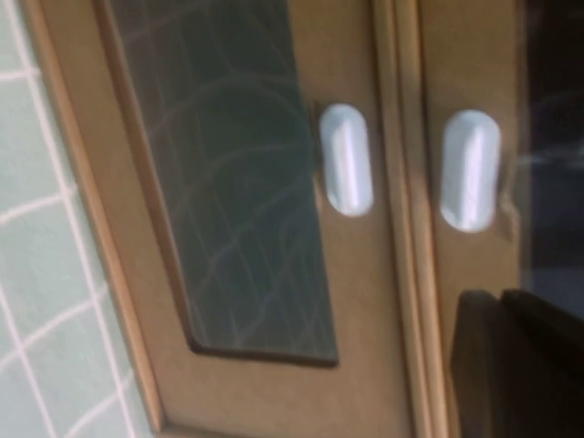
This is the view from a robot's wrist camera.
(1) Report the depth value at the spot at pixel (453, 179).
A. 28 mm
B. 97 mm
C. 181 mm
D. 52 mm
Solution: C. 181 mm
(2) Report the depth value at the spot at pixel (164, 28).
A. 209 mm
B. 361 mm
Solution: A. 209 mm
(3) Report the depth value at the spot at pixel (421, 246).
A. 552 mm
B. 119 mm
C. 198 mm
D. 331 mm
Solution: C. 198 mm
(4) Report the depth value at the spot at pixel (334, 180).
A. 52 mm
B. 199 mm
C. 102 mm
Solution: B. 199 mm
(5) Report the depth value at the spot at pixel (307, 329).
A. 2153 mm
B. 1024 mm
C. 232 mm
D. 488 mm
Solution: C. 232 mm
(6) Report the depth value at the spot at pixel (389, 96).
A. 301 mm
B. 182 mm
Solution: B. 182 mm
